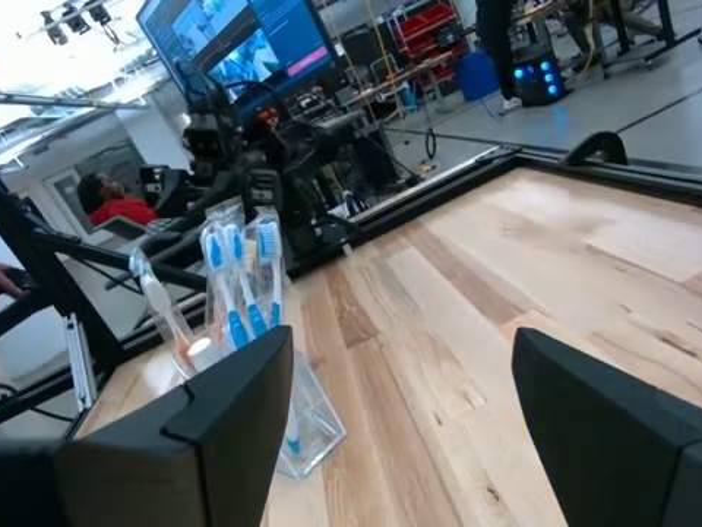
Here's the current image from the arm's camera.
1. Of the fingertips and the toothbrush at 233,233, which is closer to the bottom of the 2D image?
the fingertips
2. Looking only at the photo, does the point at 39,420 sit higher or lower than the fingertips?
lower
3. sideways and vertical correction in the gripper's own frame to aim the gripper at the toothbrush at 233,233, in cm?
10.7 centimeters to the left, 4.9 centimeters down
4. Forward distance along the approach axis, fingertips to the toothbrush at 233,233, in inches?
9.8 inches
